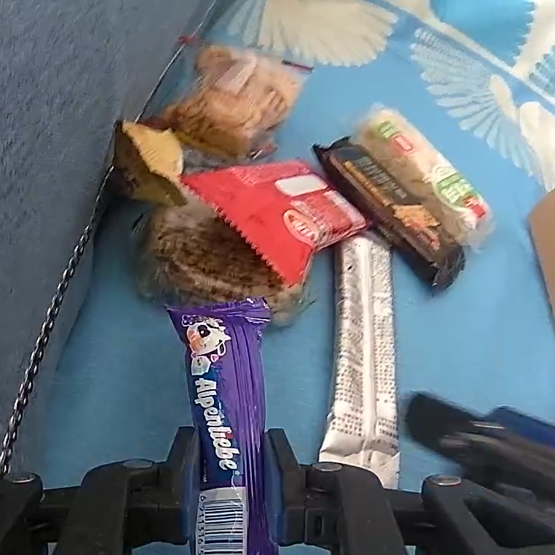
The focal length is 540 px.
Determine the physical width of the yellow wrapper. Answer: 27 millimetres
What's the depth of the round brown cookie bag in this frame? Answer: 233 millimetres
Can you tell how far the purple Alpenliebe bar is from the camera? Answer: 146 millimetres
